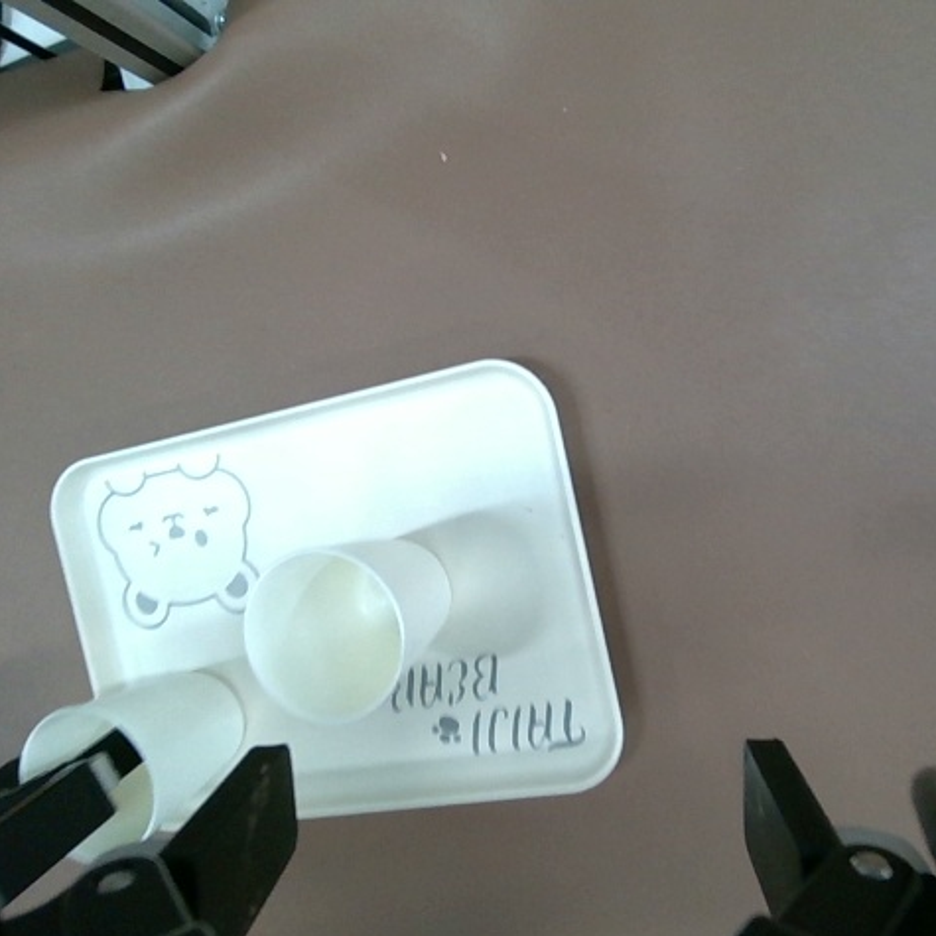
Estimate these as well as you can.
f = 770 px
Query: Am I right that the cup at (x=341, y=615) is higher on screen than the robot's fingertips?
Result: Yes.
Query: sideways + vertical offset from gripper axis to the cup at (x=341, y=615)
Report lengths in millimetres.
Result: The in-plane displacement from the gripper axis to the cup at (x=341, y=615) amounts to 107 millimetres to the left and 42 millimetres down.
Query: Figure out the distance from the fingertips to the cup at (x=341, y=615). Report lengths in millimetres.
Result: Looks like 263 millimetres.
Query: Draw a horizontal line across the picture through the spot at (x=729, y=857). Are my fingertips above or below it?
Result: The fingertips appear above the spot at (x=729, y=857) in the picture.
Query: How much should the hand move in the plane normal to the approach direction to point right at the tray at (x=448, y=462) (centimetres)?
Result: You'd move 4.9 centimetres to the left and 4.0 centimetres up.
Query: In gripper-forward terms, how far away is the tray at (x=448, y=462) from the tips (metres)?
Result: Something like 0.235 metres.
